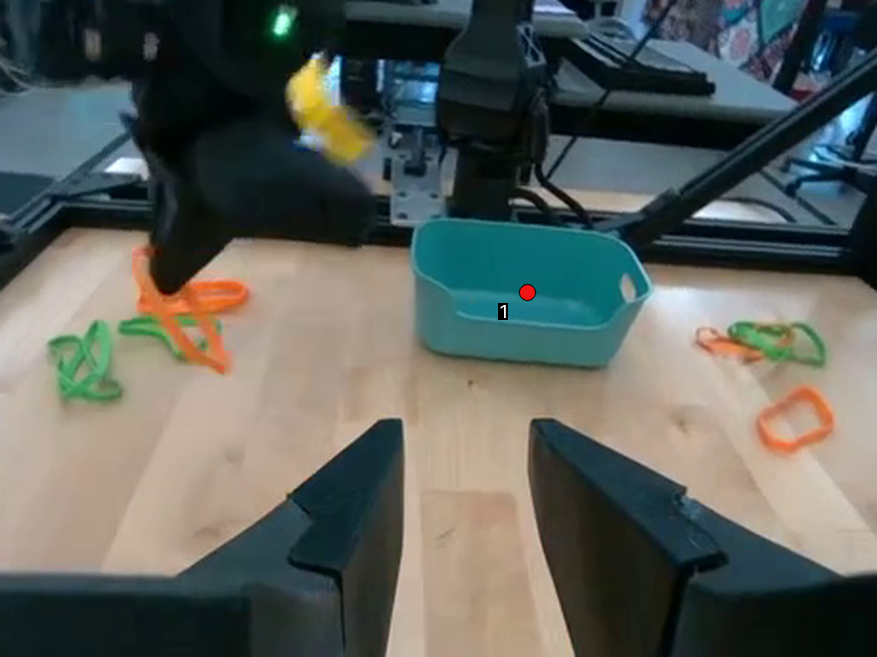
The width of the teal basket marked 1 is 14.2 cm.
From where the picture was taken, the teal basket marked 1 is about 47.3 cm away.
